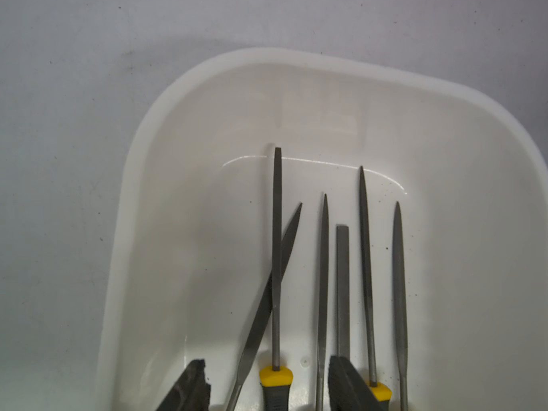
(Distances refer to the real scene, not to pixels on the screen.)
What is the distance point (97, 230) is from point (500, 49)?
284 millimetres

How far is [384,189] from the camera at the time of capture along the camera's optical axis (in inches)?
6.72

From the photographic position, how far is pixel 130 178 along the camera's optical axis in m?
0.080

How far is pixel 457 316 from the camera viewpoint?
0.505 feet

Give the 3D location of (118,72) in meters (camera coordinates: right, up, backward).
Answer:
(-0.084, 0.067, -0.143)

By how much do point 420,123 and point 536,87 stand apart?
153 mm

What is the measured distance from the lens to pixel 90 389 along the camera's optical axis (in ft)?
0.405

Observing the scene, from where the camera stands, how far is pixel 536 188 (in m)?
0.118

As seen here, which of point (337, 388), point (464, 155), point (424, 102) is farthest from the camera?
point (464, 155)

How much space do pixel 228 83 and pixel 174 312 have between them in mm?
106

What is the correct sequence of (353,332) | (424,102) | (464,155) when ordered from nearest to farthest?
(424,102) → (464,155) → (353,332)

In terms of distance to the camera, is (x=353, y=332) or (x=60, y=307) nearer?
(x=60, y=307)

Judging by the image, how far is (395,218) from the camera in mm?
170

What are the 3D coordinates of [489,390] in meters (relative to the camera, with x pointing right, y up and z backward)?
(0.104, -0.084, -0.132)

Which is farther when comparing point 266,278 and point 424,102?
point 266,278

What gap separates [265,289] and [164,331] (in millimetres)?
56

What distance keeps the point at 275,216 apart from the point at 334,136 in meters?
0.050

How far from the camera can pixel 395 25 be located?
186 millimetres

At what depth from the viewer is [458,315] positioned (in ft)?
0.503

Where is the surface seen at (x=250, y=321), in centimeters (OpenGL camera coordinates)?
(-1.3, -5.9, -14.4)

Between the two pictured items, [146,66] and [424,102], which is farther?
[146,66]

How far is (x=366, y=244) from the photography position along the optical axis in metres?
0.162

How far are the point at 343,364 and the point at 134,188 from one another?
3.22 inches
